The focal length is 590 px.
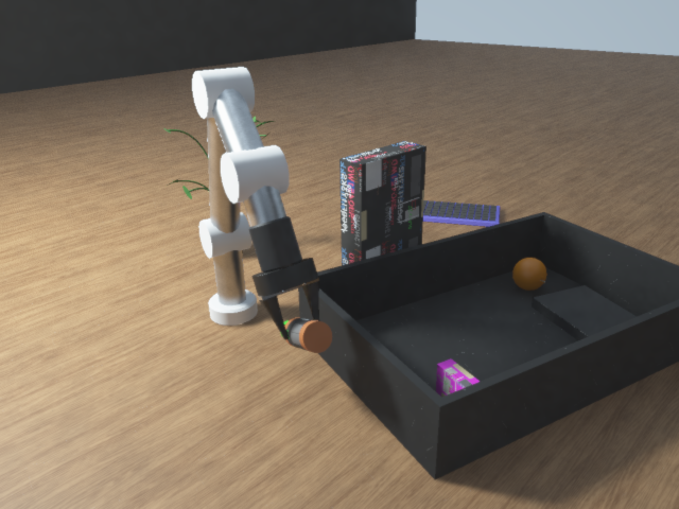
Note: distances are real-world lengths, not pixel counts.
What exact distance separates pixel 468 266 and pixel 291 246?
517mm

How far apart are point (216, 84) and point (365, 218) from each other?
35.1 centimetres

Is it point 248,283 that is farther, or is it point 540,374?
point 248,283

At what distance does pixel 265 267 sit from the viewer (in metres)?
0.822

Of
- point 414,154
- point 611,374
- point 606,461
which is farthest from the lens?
point 414,154

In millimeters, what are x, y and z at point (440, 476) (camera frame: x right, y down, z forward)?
(132, 290, 766)

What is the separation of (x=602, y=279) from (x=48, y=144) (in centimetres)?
216.5

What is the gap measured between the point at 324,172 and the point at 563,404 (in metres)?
1.294

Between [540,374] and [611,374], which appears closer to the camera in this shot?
[540,374]

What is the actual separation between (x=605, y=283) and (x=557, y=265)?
0.121 m

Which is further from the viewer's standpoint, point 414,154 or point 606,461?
point 414,154

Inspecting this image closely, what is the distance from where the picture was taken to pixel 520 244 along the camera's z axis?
1.270 metres

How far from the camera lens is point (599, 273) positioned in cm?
117.8

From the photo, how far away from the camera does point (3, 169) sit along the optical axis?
6.860ft

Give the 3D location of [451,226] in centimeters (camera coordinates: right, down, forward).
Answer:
(29.3, -7.4, 153.5)

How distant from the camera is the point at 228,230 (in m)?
1.042

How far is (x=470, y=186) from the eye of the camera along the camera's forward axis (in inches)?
71.92

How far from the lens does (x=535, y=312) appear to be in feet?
3.711

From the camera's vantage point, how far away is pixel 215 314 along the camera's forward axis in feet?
3.633

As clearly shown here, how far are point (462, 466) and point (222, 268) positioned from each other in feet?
1.790

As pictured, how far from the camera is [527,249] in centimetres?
128.9

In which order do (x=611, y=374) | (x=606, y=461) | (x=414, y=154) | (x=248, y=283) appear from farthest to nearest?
(x=248, y=283) → (x=414, y=154) → (x=611, y=374) → (x=606, y=461)

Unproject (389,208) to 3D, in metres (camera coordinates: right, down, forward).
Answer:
(0.094, -0.086, 1.096)
